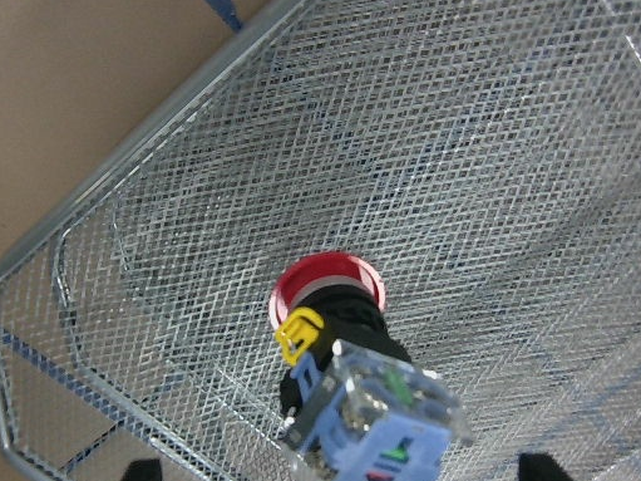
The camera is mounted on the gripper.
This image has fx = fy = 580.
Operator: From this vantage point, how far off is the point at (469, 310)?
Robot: 29.8 centimetres
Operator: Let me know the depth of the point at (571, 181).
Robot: 27.9 centimetres
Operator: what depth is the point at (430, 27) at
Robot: 24.8 centimetres
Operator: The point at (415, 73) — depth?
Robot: 25.6 centimetres
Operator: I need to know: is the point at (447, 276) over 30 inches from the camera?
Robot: Nope
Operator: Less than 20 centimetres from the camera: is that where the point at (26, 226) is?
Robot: Nope
